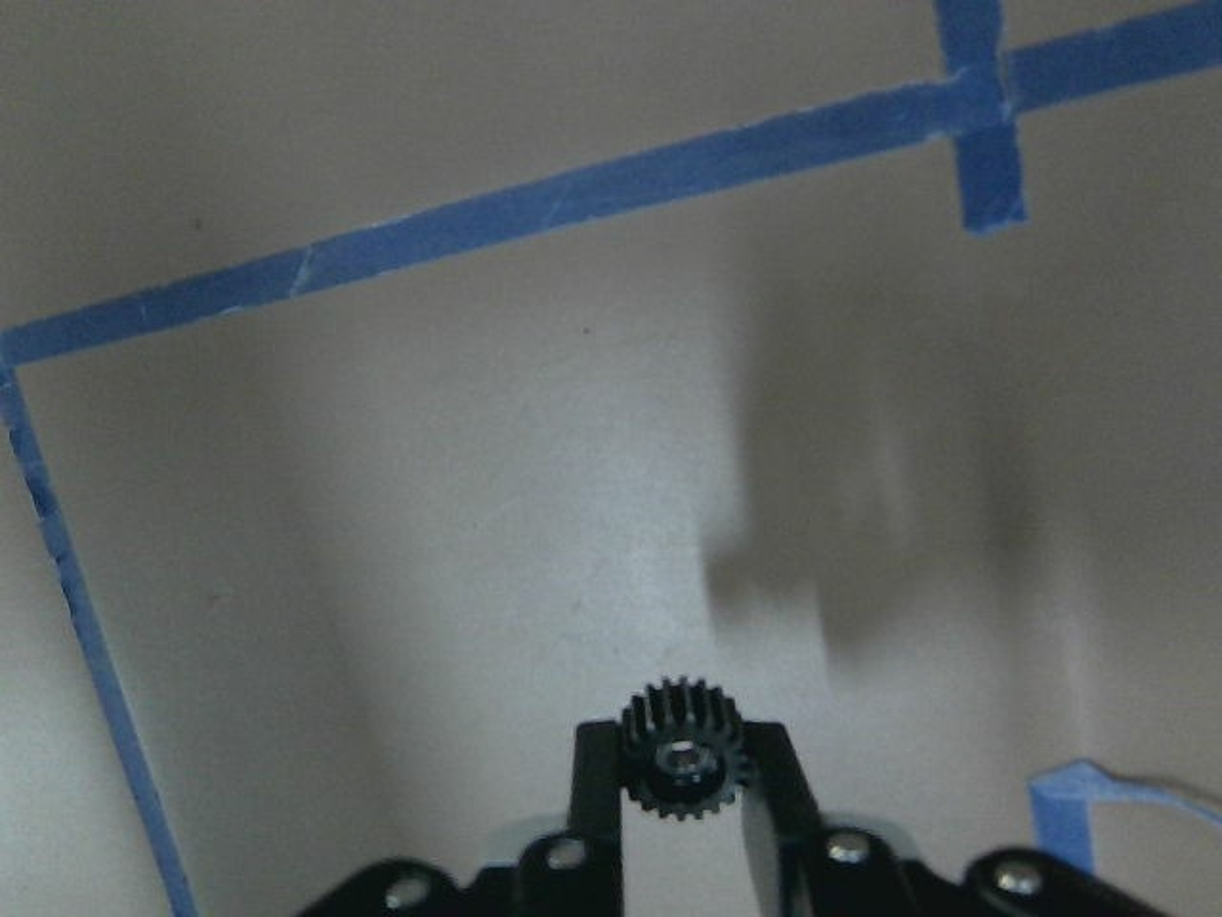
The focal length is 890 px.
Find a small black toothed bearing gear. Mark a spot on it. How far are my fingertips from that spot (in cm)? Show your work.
Where the fingertips would meet: pixel (680, 778), depth ~ 16.0 cm
Small black toothed bearing gear: pixel (684, 755), depth ~ 14.6 cm
Ahead = object depth - fingertip depth = 14.6 - 16.0 = -1.4 cm
Right of the fingertips ~ 0.0 cm
Down from the fingertips ~ -0.9 cm
Straight-line distance = sqrt(ahead**2 + right**2 + down**2) = sqrt((-1.4)**2 + 0.0**2 + (-0.9)**2) = 1.7 cm
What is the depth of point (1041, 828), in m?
0.174
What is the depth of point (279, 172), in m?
0.191
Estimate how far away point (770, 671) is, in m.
0.184
